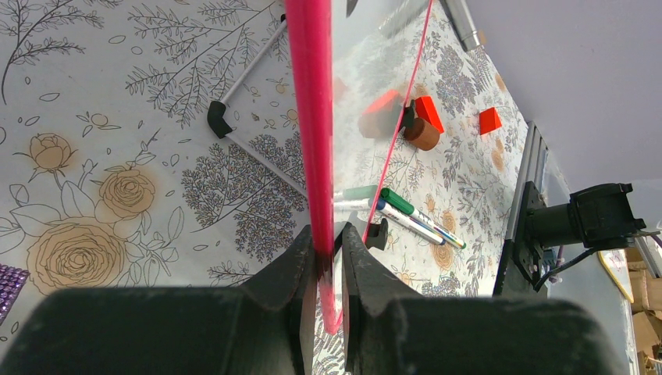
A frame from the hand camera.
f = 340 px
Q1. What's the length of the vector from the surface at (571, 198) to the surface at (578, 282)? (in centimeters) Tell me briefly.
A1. approx 26.5 cm

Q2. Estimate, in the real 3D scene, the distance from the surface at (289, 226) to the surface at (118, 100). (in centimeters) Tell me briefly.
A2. Roughly 13.5 cm in a straight line.

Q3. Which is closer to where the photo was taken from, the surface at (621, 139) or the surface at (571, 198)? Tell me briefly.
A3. It looks like the surface at (571, 198) is nearer.

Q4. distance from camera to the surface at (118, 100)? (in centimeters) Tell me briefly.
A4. I'd say 19.6 cm.

